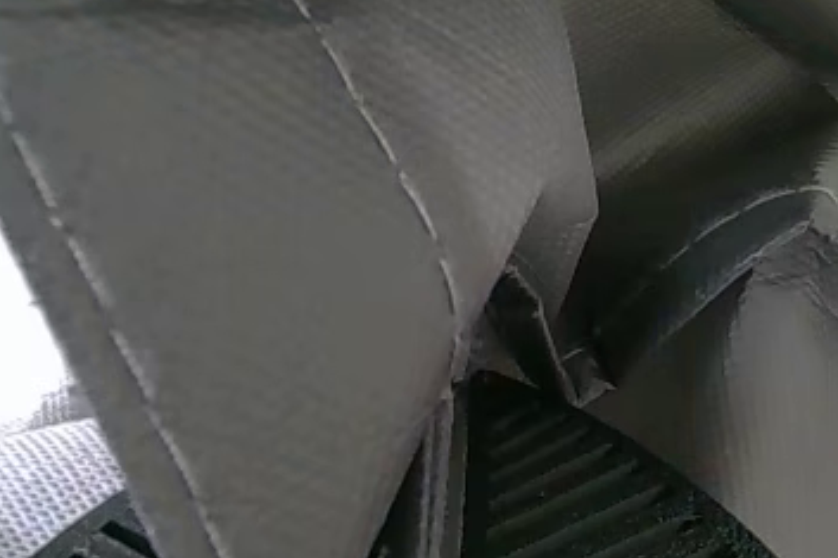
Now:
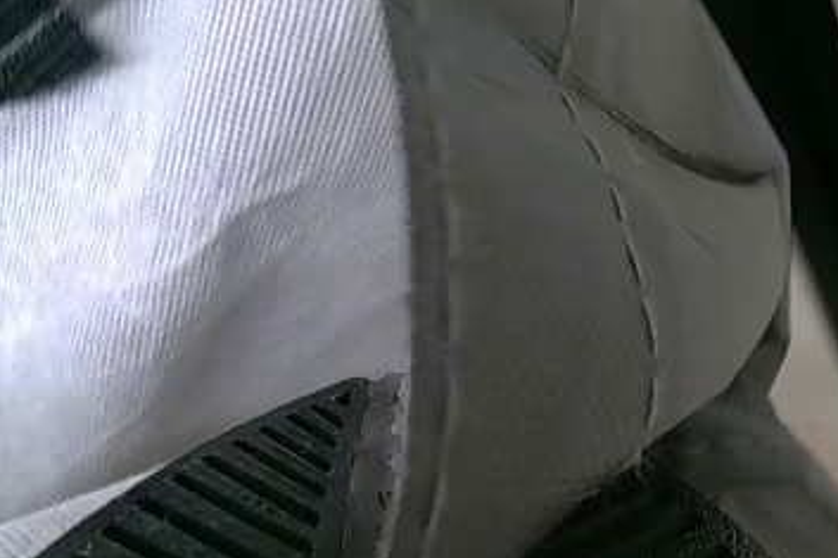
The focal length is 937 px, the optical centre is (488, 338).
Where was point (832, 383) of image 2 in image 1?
out of view
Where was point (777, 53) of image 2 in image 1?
out of view
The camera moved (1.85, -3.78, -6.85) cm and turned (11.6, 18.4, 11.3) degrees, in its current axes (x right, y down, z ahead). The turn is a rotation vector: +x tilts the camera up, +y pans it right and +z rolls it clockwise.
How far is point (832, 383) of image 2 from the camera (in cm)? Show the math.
Match in image 1: out of view, so can't triangulate
Depth by eye ≈ 40.8 cm
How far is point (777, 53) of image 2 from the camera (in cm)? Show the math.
Match in image 1: out of view, so can't triangulate
Depth by eye ≈ 26.3 cm
